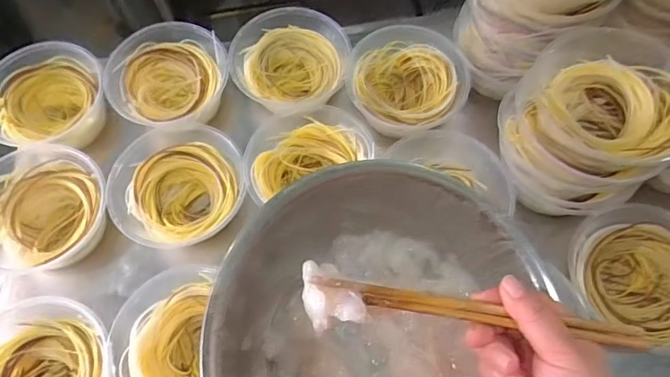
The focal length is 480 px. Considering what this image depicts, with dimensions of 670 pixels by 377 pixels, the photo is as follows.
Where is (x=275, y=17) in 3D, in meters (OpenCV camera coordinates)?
(-0.086, -0.245, 0.695)

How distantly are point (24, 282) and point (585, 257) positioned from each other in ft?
2.277

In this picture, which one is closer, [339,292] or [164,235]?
[339,292]

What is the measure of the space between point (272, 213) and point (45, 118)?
0.538 m

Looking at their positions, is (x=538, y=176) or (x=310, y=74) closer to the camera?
(x=538, y=176)

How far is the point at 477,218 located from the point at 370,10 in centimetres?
160.4

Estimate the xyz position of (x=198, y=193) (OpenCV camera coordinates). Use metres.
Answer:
(-0.186, 0.007, 0.660)

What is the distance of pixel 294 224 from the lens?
38.7cm

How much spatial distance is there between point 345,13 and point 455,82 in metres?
1.313

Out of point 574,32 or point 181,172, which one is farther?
point 181,172

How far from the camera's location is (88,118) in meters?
0.668

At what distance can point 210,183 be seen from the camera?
0.646 metres

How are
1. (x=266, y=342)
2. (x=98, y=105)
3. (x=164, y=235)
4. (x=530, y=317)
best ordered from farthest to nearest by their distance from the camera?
1. (x=98, y=105)
2. (x=164, y=235)
3. (x=266, y=342)
4. (x=530, y=317)

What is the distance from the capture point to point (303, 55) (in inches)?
28.40

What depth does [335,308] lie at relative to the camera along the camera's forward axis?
0.318 meters

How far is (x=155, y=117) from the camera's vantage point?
27.07 inches

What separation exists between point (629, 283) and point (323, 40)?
20.17 inches

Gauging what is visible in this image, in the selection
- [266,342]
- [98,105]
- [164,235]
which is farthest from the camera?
[98,105]

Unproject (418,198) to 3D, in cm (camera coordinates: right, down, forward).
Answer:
(7.2, 0.9, 42.1)

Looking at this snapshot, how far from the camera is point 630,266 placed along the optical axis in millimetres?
580

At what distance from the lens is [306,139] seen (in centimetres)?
65.3

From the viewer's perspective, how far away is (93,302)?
2.161 ft

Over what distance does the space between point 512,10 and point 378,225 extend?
0.318 m
